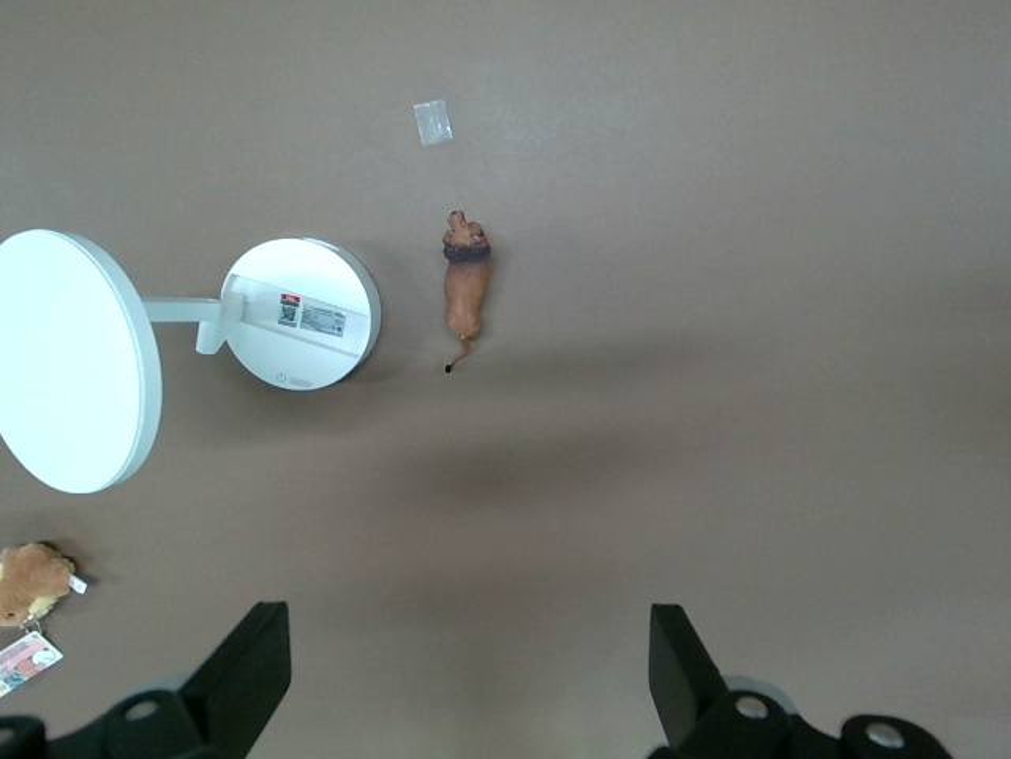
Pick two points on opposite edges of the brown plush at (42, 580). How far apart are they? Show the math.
Actual size ≈ 7.1 cm
Edge pixels: (42, 543), (42, 619)
Apparent size = 619 - 543 = 76 px
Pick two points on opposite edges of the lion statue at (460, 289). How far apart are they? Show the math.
Actual size ≈ 3.2 cm
Edge pixels: (444, 290), (487, 289)
Apparent size = √((487 - 444)² + (290 - 289)²) = 43 px
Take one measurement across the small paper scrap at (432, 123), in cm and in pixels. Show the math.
Actual size ≈ 3.0 cm
Edge pixels: (428, 102), (437, 142)
Apparent size = √((437 - 428)² + (142 - 102)²) = 41 px
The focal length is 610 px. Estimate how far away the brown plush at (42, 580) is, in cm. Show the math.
Depth = focal length × actual size / apparent size = 610 × 7.1 / 76 = 57.0 cm
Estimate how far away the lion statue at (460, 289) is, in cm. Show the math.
Depth = focal length × actual size / apparent size = 610 × 3.2 / 43 = 45.4 cm
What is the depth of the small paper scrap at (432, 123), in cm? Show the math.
Depth = focal length × actual size / apparent size = 610 × 3.0 / 41 = 44.6 cm
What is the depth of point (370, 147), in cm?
47.2
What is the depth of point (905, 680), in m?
0.587
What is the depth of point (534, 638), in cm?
57.7
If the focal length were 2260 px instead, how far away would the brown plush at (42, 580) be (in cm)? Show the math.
Depth = focal length × actual size / apparent size = 2260 × 7.1 / 76 = 211.1 cm
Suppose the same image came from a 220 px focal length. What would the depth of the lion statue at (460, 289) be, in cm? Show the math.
Depth = focal length × actual size / apparent size = 220 × 3.2 / 43 = 16.4 cm
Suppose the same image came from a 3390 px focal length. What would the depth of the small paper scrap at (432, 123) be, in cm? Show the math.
Depth = focal length × actual size / apparent size = 3390 × 3.0 / 41 = 248.0 cm
